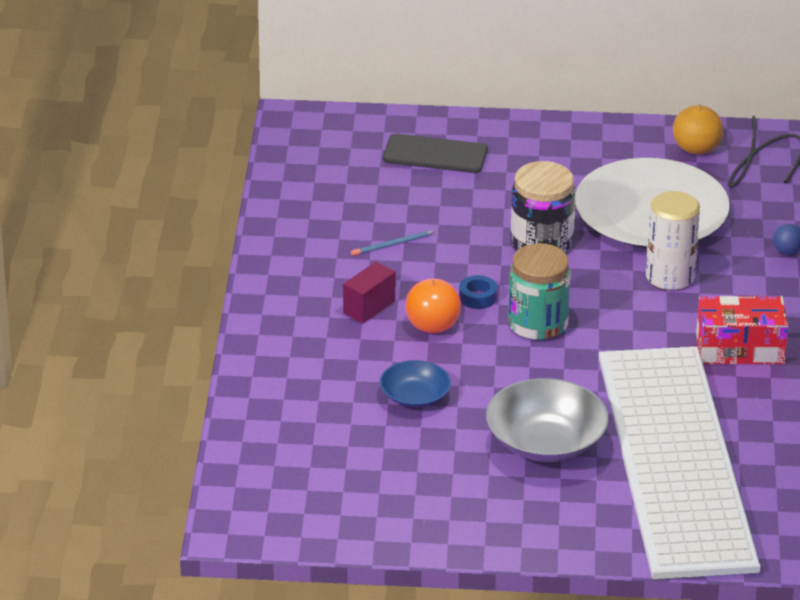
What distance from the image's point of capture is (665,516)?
3992 mm

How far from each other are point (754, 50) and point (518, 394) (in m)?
0.884

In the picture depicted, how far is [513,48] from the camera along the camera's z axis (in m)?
4.824

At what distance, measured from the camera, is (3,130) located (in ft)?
20.958

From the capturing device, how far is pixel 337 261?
444.0 cm

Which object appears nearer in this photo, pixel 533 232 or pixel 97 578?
pixel 533 232

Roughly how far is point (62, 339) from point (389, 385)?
174.7 centimetres

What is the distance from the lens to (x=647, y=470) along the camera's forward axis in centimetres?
406.2

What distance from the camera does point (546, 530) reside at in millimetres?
3995

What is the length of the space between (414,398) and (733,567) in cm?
50.6

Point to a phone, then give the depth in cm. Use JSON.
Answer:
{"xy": [435, 153], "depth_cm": 463.7}

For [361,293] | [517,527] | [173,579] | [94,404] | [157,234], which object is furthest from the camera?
[157,234]

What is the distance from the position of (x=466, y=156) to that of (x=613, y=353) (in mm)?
501

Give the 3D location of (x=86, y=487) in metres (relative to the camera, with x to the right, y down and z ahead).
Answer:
(-0.528, 0.316, 5.521)

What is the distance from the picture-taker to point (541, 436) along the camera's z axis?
413.5 centimetres

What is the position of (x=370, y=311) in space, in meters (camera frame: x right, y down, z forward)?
(-0.039, 0.015, 4.328)

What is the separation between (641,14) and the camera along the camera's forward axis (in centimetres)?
477.6

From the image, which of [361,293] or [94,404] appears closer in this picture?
[361,293]

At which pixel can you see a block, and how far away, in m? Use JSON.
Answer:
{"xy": [369, 292], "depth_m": 4.307}
